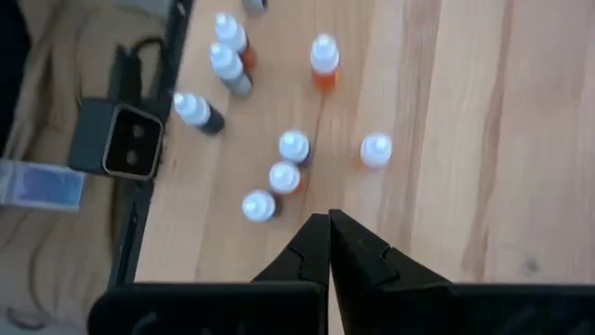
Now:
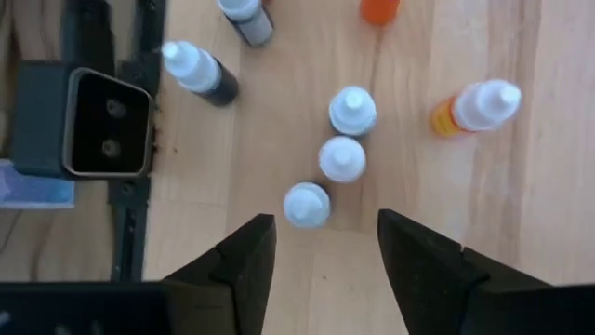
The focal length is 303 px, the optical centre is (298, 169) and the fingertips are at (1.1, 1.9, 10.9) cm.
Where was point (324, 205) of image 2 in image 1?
[270, 207]
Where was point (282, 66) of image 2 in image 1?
[256, 112]
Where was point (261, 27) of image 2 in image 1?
[244, 86]
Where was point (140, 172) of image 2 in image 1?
[149, 176]
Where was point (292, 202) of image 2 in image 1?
[247, 203]
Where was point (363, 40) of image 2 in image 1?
[313, 99]
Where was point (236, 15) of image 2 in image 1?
[226, 77]
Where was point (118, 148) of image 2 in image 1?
[136, 158]
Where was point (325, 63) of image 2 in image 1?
[286, 113]
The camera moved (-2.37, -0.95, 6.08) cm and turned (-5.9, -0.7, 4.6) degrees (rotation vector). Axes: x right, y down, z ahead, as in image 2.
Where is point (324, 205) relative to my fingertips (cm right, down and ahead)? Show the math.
In image 1: (270, 207)
Lens distortion: small
Corrected for the turn = (270, 207) rotated by (5.9, 0.7, -4.6) degrees = (276, 178)
Disparity in x = 276 − 324 = -48 px
Pixels from centre = 276 − 298 = -22 px
Depth = (focal length × move right − pixels from centre × move ahead) / disparity = (303 × (-2.37) − (-22) × 6.08) / (-48) = (-718.11 − (-133.76)) / (-48) = -584.35 / (-48) = 12.2 cm
Right of the camera = (x − centre x) × depth / focal length = (324 − 298) × 12.2 / 303 = 1.0 cm
Down from the camera = (y − centre y) × depth / focal length = (205 − 169) × 12.2 / 303 = 1.4 cm
From the fingertips = (right, down, depth) − fingertips = (1.0, 1.4, 12.2) − (1.1, 1.9, 10.9) = (-0.1, -0.5, 1.3) cm
If I closed now, would that point be between the fingertips? maybe
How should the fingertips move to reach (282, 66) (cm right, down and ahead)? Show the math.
In image 1: (256, 112)
Lens distortion: small
Corrected for the turn = (256, 112) rotated by (5.9, 0.7, -4.6) degrees = (253, 83)
Disparity in x = 253 − 282 = -29 px
Pixels from centre = 253 − 298 = -45 px
Depth = (focal length × move right − pixels from centre × move ahead) / disparity = (303 × (-2.37) − (-45) × 6.08) / (-29) = (-718.11 − (-273.6)) / (-29) = -444.51 / (-29) = 15.3 cm
Right of the camera = (x − centre x) × depth / focal length = (282 − 298) × 15.3 / 303 = -0.8 cm
Down from the camera = (y − centre y) × depth / focal length = (66 − 169) × 15.3 / 303 = -5.2 cm
From the fingertips = (right, down, depth) − fingertips = (-0.8, -5.2, 15.3) − (1.1, 1.9, 10.9) = (-1.9, -7.1, 4.4) cm
If I closed now, would that point be between the fingertips? no
